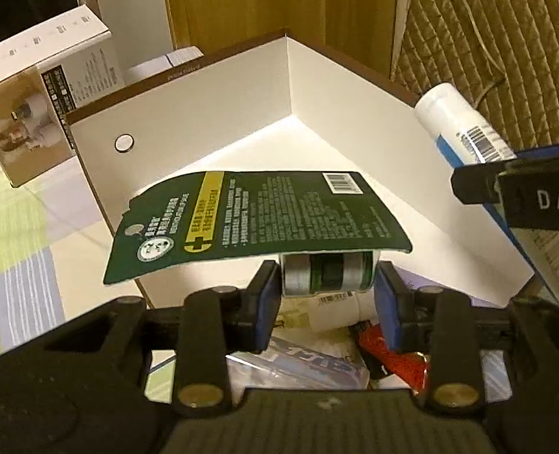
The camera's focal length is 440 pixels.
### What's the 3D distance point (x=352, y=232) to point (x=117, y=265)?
8.3 centimeters

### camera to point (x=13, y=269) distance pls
39.4 centimeters

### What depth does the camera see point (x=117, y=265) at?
14.8 centimeters

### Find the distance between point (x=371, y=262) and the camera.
15.0 centimeters

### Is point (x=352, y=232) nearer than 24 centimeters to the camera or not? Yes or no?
yes

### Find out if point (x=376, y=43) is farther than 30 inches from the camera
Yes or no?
yes

